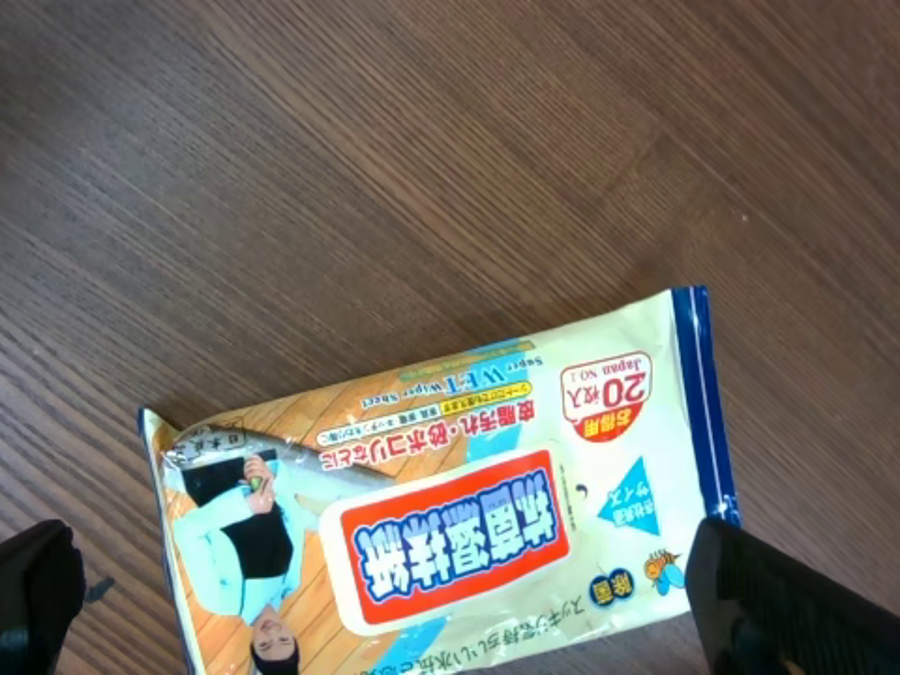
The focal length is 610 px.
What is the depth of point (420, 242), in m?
0.24
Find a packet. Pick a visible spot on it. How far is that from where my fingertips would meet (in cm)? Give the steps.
Where the fingertips would meet: pixel (380, 554), depth ≈ 9.5 cm
Packet: pixel (432, 516), depth ≈ 21.4 cm
Forward = object depth − fingertip depth = 21.4 − 9.5 = 11.9 cm
Right of the fingertips ≈ 1.7 cm
Down from the fingertips ≈ 2.9 cm
Total distance = √(forward² + right² + down²) = √(11.9² + 1.7² + 2.9²) = 12.4 cm
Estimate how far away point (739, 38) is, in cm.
25.7
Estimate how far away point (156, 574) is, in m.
0.23
